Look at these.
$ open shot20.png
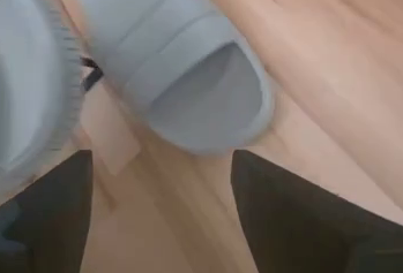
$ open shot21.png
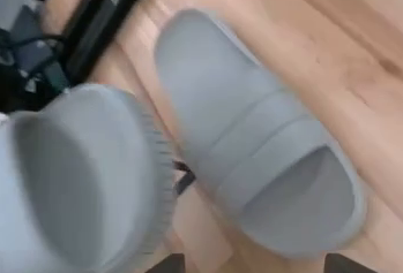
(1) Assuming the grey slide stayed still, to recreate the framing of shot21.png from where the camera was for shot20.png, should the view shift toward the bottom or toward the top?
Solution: toward the top
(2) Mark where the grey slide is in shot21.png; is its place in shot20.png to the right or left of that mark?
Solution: left
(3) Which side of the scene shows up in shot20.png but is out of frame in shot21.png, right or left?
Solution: right
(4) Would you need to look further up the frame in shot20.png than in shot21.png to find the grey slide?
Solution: yes
